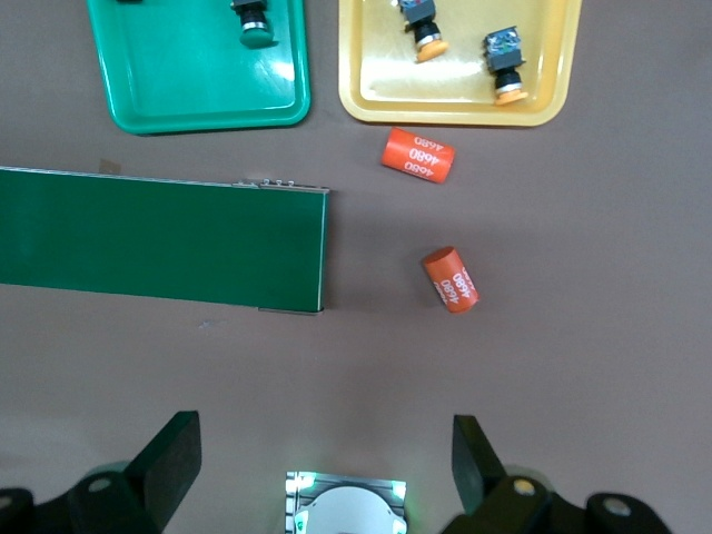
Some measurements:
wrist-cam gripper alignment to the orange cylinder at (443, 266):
Right by 0.12 m, then up by 0.02 m
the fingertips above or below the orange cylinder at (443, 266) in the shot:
Below
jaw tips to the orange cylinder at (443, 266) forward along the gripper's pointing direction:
0.39 m
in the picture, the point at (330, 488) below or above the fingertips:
Below
